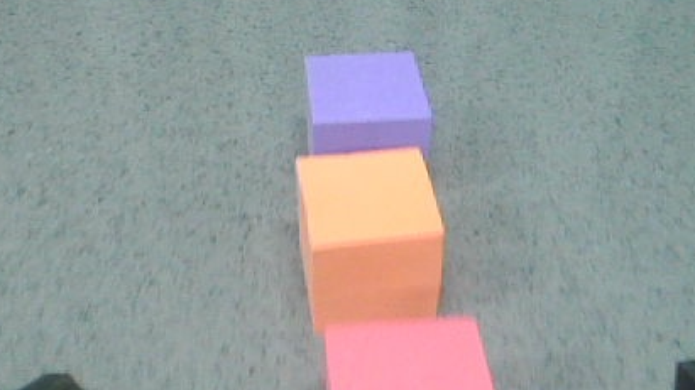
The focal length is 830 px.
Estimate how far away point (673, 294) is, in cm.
42.3
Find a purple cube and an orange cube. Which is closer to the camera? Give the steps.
Purple cube: at (369, 103), depth ≈ 42.7 cm
Orange cube: at (372, 233), depth ≈ 35.5 cm
Depths: 35.5 < 42.7
Closer: orange cube
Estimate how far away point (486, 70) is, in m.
0.555
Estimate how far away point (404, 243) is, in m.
0.355
